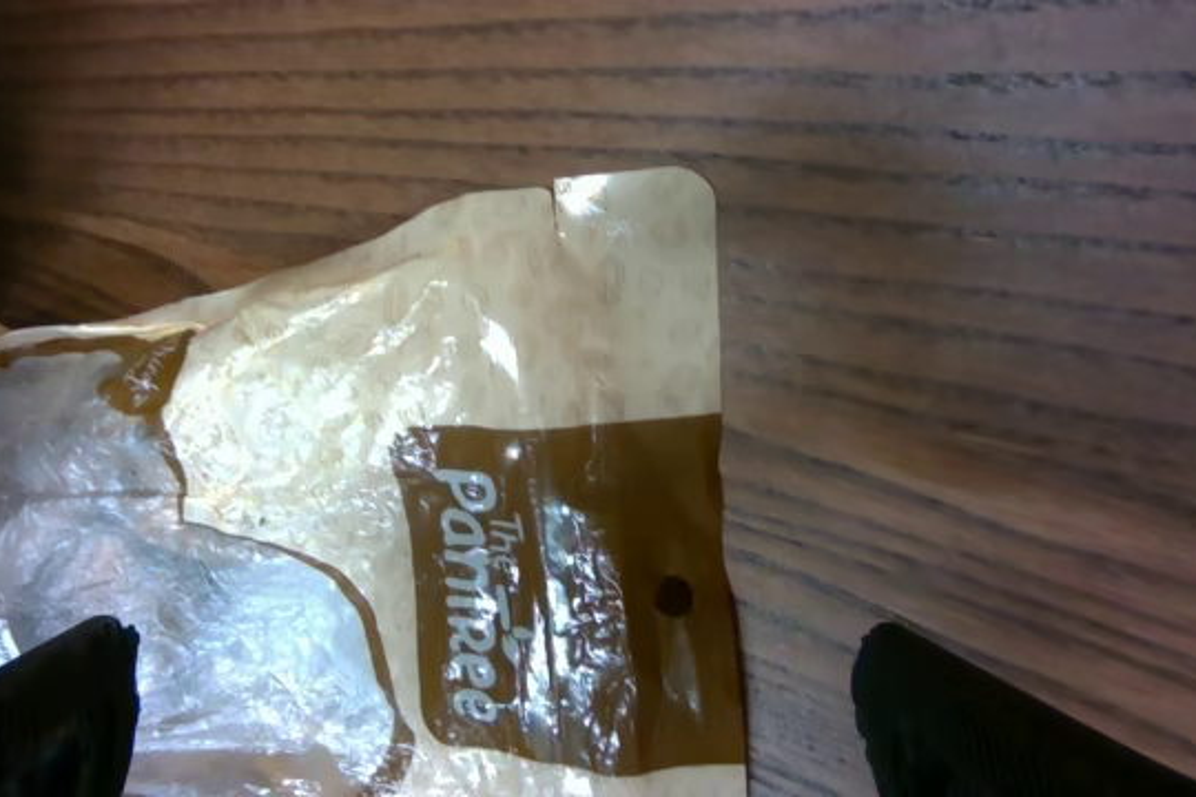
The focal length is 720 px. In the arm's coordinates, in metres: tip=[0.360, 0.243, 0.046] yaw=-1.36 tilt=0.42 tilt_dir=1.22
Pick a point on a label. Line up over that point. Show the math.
Label: pixel (579, 656)
Going straight down, the gripper lands at: (594, 538)
Error right in the image ≈ -0.002 m
Error up in the image ≈ -0.024 m
Image right, in the arm's axes = (cos(yaw), sin(yaw)) = (cos(-1.36), sin(-1.36)) = (0.209, -0.978)
Image up, in the arm's axes = (-sin(yaw), cos(yaw)) = (0.978, 0.209)
Move = error right * image right + error up * image up = -0.002 * (0.209, -0.978) + (-0.024) * (0.978, 0.209) = (-0.024, -0.003) m
Target = tip + move = (0.360, 0.243) + (-0.024, -0.003) = (0.336, 0.240) m
Length of the move = sqrt((-0.024)^2 + (-0.003)^2) = 0.024 m
Lined up to begin with (within 0.02 m)? 0.024 >= 0.02, so no
